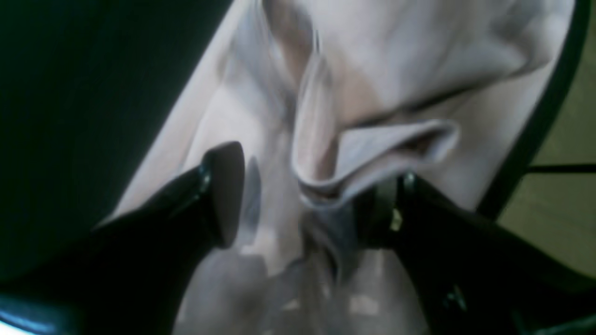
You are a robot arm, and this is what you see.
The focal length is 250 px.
### Please tell me the depth of the surface at (x=19, y=216) as seen from the camera. In cm, please.
13.7

### How far does the surface at (x=117, y=85) lie from the point of view of this shot? In cm, please.
13.9

### Along the viewing direction, how far away is the surface at (x=124, y=146)? In cm, please.
13.9

### How far does the camera sit from the surface at (x=121, y=83)? In cm, please.
13.9

